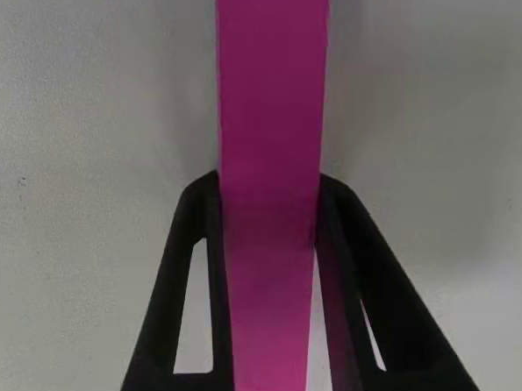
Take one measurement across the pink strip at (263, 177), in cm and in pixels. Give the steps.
Physical span ≈ 1.9 cm
Opposite edges: (219, 177), (319, 177)
Span in pixels = 319 − 219 = 100 px
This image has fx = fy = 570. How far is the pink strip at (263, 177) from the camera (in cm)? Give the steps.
Depth = focal length × physical span ÷ span in pixels = 570 × 1.9 ÷ 100 = 10.8 cm
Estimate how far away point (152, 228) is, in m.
0.13
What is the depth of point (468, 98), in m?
0.11
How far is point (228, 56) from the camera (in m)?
0.10
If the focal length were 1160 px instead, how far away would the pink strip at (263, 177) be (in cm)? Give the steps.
Depth = focal length × physical span ÷ span in pixels = 1160 × 1.9 ÷ 100 = 22.0 cm
